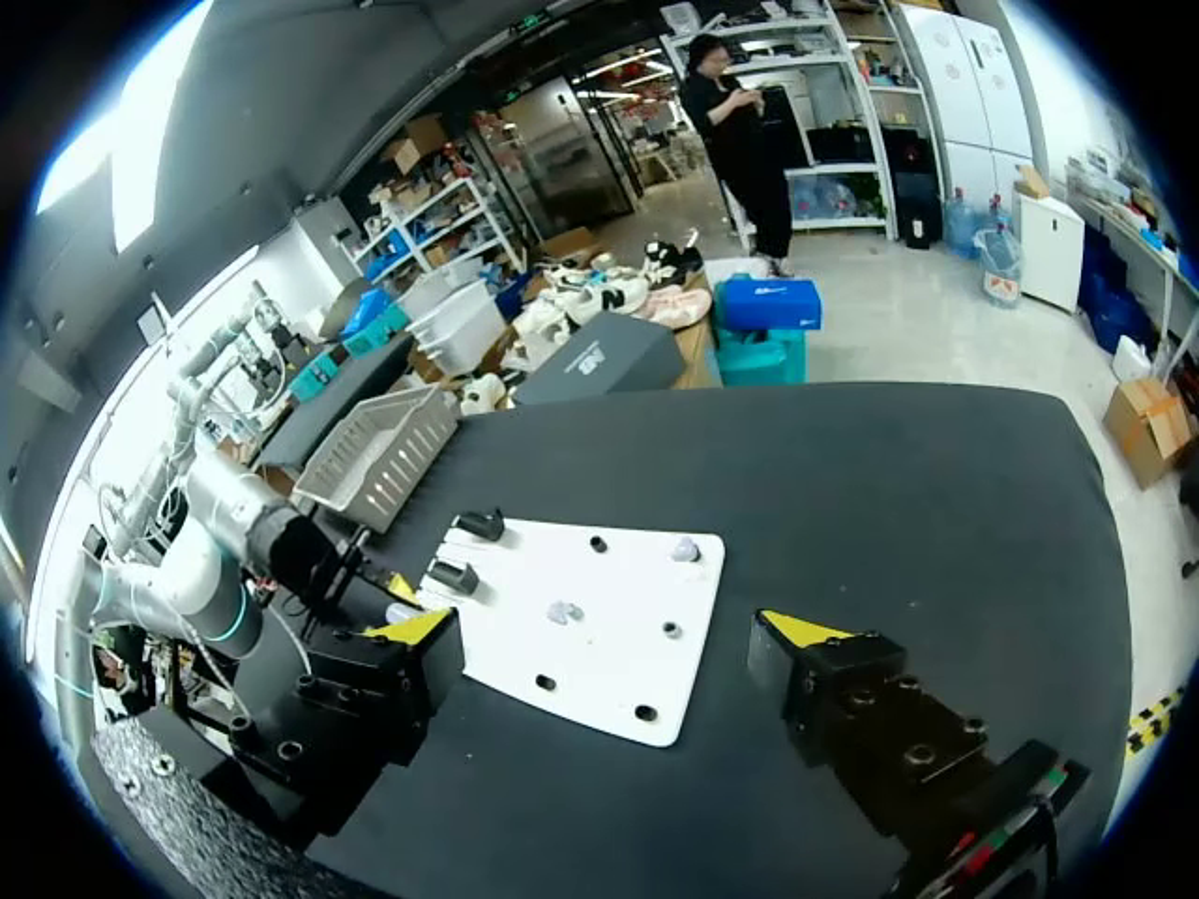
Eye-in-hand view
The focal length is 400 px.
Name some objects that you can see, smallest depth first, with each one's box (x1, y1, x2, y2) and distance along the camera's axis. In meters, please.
- white board with holes: [418, 519, 725, 747], 0.274 m
- gray plastic basket: [294, 386, 457, 532], 0.685 m
- dark gray shoebox: [513, 313, 684, 405], 0.801 m
- teal plastic crate: [716, 330, 806, 386], 1.086 m
- white plastic bin: [408, 281, 504, 376], 1.663 m
- teal plastic crate: [289, 350, 339, 403], 1.737 m
- teal plastic crate: [343, 302, 410, 358], 1.959 m
- brown cardboard box: [540, 227, 601, 268], 2.731 m

